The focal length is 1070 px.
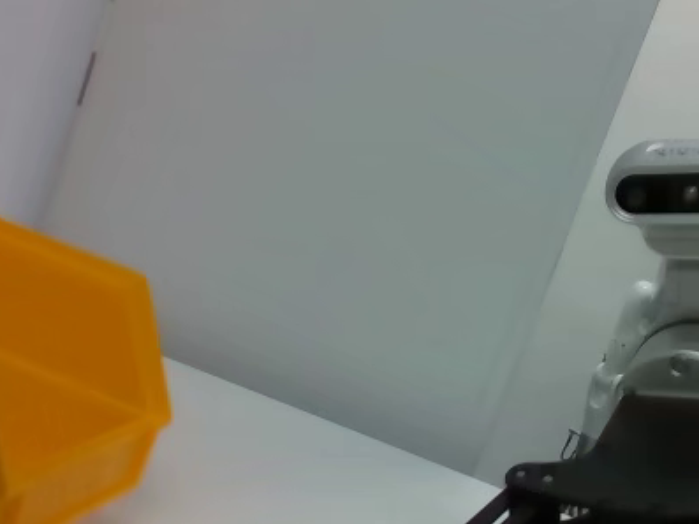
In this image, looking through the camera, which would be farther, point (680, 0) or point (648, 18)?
point (680, 0)

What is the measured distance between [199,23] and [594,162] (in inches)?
13.07

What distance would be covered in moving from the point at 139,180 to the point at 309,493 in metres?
0.352

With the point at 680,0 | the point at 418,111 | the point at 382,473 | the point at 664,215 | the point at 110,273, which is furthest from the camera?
the point at 680,0

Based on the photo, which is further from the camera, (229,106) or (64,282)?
(229,106)

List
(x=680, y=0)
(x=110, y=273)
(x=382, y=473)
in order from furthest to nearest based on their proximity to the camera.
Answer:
(x=680, y=0) > (x=382, y=473) > (x=110, y=273)

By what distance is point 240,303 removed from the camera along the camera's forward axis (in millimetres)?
892

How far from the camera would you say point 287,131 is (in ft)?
2.866

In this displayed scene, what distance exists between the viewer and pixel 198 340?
90.1cm

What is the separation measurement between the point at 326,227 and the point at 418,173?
8.7cm

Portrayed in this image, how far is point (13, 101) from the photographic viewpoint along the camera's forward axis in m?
0.802

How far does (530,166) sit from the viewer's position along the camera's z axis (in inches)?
32.97

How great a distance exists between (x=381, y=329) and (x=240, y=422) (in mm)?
167

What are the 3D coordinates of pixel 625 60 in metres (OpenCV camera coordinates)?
(0.211, -0.154, 0.818)

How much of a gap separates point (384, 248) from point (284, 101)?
14.3cm

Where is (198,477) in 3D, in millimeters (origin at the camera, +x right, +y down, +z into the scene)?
(-88, 125, 625)

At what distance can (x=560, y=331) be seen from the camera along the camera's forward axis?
2.591m

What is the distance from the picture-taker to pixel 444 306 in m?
0.858

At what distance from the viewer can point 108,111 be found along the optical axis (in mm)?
900

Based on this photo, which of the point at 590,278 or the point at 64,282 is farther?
the point at 590,278

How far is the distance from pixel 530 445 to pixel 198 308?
1.852 metres

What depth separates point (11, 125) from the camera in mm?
813

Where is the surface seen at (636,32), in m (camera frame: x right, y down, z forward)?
(0.218, -0.175, 0.817)
